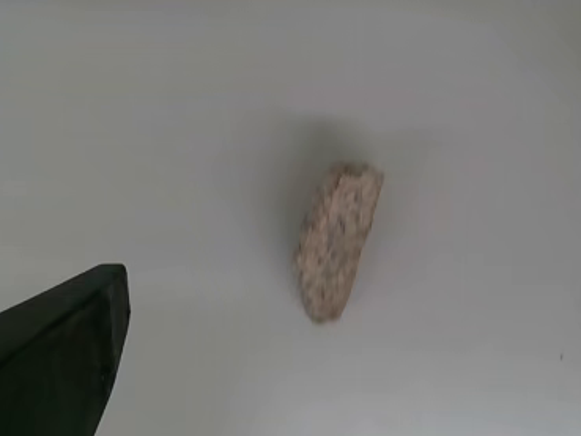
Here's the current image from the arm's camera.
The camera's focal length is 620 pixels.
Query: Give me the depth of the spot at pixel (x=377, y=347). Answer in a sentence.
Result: The depth is 0.27 m.
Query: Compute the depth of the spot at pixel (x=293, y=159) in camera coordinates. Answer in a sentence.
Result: I'd say 0.27 m.
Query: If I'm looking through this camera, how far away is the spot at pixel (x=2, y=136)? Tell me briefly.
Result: Depth: 0.26 m.
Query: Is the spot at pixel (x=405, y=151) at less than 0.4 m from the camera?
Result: yes
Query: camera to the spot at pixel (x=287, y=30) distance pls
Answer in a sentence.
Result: That's 0.26 m.
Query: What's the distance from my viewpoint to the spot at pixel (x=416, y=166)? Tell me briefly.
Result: Depth: 0.27 m.
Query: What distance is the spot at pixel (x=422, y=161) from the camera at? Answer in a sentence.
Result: It's roughly 0.27 m from the lens.
